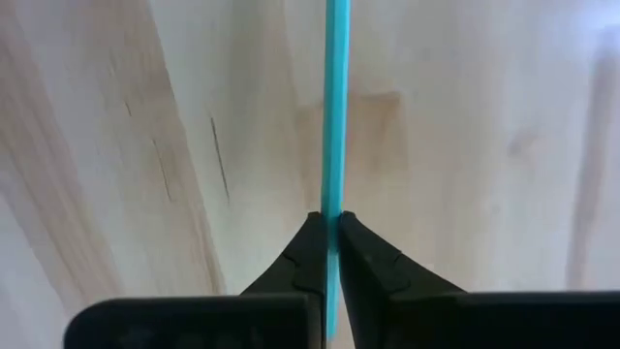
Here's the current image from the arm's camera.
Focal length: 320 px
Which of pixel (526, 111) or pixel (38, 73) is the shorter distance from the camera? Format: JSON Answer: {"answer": "pixel (38, 73)"}
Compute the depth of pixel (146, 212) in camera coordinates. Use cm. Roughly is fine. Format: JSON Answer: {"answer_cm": 13}
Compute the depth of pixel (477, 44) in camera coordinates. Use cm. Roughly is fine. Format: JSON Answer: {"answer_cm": 13}
